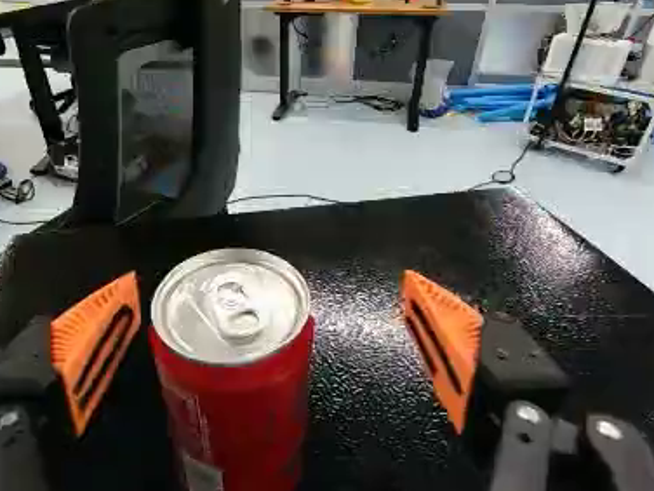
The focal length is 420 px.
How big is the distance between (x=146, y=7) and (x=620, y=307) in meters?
0.49

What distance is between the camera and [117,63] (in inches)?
15.39

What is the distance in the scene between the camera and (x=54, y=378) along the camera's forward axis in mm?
115

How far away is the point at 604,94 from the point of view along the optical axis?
226.9 centimetres

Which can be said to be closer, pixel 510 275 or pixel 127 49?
pixel 510 275

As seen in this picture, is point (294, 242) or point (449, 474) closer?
point (449, 474)

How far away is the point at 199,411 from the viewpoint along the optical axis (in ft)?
0.45

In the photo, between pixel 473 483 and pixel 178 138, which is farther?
pixel 178 138

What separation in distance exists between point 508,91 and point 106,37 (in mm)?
2942

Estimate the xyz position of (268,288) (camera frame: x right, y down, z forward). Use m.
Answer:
(-0.021, 0.015, 0.148)

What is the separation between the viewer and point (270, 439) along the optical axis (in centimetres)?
15.6

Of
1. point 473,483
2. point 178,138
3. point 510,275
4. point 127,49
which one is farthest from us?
point 178,138

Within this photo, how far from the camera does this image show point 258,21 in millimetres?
2843

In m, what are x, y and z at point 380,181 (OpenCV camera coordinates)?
(0.263, -0.324, 2.129)

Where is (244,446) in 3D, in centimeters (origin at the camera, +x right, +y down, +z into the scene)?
(-3.0, 7.1, 15.1)

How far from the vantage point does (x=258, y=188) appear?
2016 millimetres

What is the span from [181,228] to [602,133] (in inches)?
101.52

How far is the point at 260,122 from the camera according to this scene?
272.4 cm

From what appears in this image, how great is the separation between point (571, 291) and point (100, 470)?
313mm

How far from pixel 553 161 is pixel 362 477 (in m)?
2.58

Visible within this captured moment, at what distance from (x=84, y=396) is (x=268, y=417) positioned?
63mm

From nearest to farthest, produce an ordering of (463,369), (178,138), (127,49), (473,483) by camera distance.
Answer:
(463,369) < (473,483) < (127,49) < (178,138)

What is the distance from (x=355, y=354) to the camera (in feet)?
0.87
